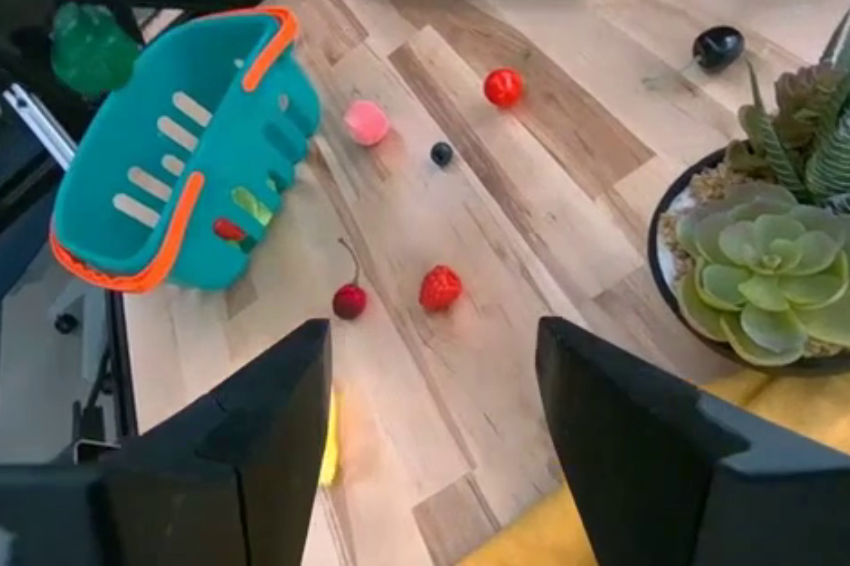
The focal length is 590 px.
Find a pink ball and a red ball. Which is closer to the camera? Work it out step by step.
Pink ball: at (366, 122), depth ≈ 43.7 cm
Red ball: at (503, 87), depth ≈ 38.9 cm
Depths: 38.9 < 43.7
Closer to the camera: red ball
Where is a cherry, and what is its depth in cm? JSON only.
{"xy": [349, 299], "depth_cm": 38.0}
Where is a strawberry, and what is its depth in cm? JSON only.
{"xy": [440, 288], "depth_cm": 34.5}
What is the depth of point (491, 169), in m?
0.385
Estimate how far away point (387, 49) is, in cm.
49.5
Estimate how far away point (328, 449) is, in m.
0.346
